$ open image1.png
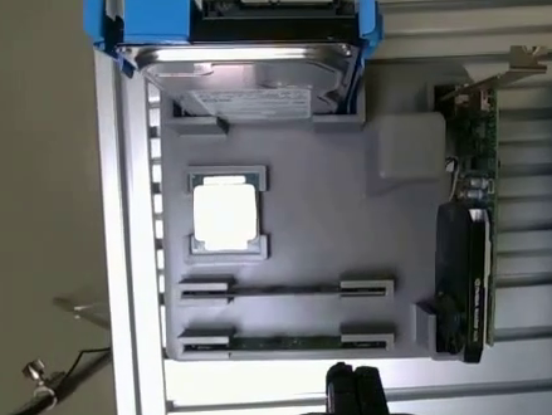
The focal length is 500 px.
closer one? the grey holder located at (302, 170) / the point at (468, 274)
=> It's the point at (468, 274).
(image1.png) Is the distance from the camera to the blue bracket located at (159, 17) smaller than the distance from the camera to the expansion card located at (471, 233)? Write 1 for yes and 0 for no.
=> 1
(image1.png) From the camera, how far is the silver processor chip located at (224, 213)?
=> Estimated at 33.7 centimetres.
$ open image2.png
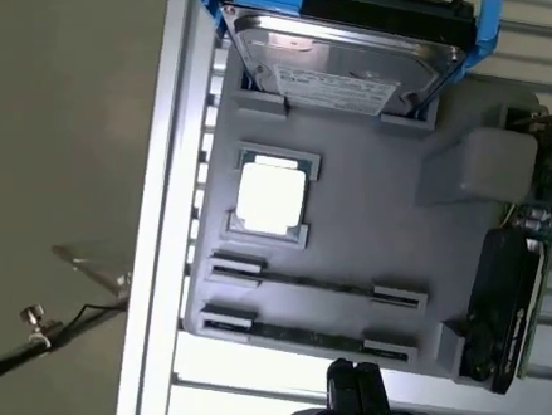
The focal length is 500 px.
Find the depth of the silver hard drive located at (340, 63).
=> Estimated at 22.3 centimetres.
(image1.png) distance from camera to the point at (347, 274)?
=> I'd estimate 34.1 centimetres.
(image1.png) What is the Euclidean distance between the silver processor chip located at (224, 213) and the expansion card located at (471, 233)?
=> They're about 15.9 centimetres apart.
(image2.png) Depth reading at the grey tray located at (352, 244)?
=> Around 33.5 centimetres.
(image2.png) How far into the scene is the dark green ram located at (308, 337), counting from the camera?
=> It's about 32.8 centimetres away.
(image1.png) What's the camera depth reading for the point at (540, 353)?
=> The camera is 33.8 centimetres from the point at (540, 353).
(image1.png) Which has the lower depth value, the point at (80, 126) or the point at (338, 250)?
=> The point at (338, 250), by the look of it.
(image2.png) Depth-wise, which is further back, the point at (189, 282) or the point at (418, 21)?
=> The farther one is the point at (189, 282).
